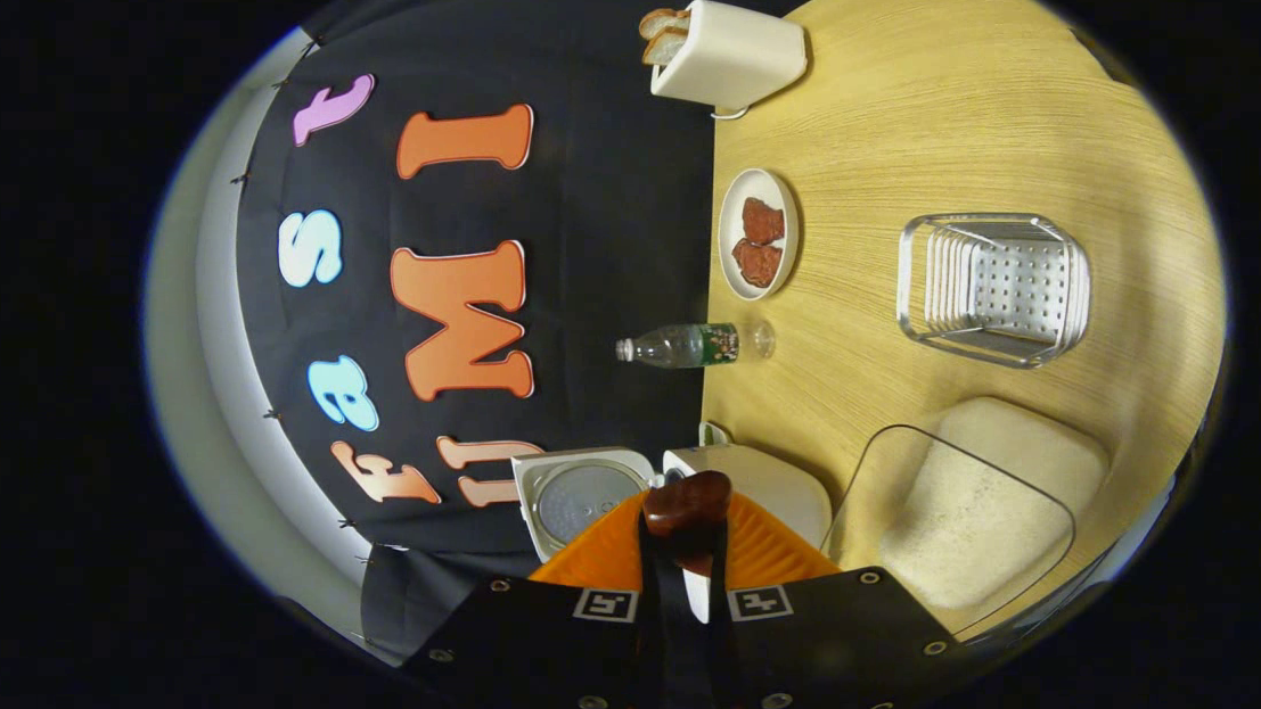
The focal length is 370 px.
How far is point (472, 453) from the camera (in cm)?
76.9
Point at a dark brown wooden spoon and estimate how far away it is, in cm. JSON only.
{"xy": [687, 503], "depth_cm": 10.7}
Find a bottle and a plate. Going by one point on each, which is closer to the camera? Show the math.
Bottle: at (687, 345), depth ≈ 47.8 cm
Plate: at (733, 233), depth ≈ 58.9 cm
Depths: 47.8 < 58.9
Closer to the camera: bottle
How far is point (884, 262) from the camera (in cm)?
31.0
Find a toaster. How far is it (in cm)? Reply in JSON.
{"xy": [733, 54], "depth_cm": 29.0}
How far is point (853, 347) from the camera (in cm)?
36.8
